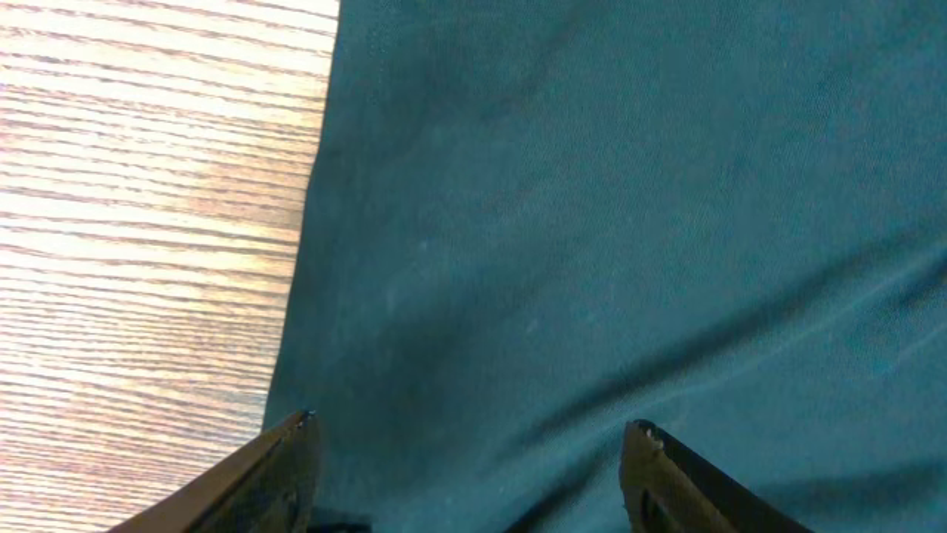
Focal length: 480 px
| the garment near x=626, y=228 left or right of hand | Right |
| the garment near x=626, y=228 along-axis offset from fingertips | 0.11m |
